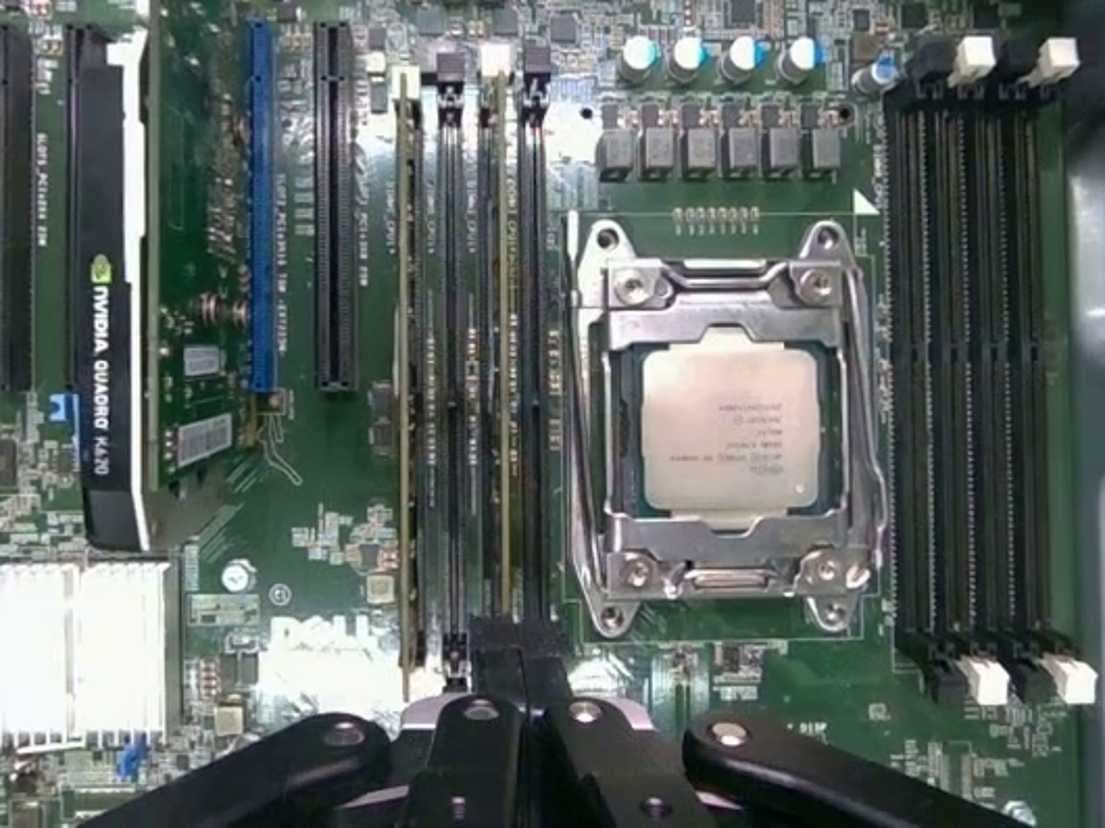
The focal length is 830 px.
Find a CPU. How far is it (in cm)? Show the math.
Position in the image: (734, 434)
Edges: (730, 330), (730, 524)
Apparent span = 524 - 330 = 194 px
Actual span: about 4.7 cm
Distance = focal length * actual span / apparent span = 830 * 4.7 / 194 = 20.1 cm
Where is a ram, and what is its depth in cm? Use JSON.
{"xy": [497, 372], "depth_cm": 20.6}
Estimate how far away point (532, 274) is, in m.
0.207
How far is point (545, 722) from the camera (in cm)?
11.8
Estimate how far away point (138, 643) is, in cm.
19.6
